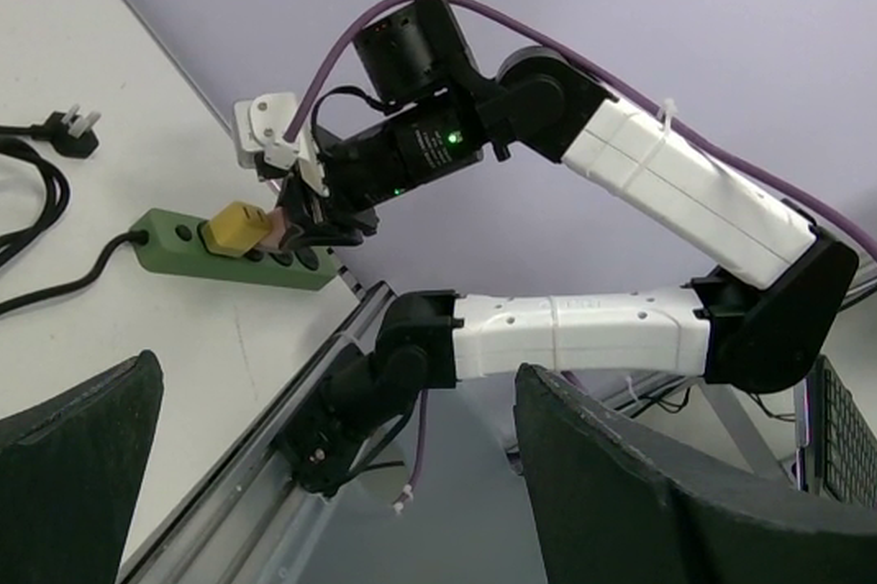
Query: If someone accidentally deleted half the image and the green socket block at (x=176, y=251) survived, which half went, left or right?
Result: Right
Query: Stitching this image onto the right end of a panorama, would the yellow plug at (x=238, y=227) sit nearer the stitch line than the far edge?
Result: Yes
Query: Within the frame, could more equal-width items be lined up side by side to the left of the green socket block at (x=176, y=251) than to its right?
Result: No
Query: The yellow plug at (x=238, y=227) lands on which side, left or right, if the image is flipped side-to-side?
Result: Right
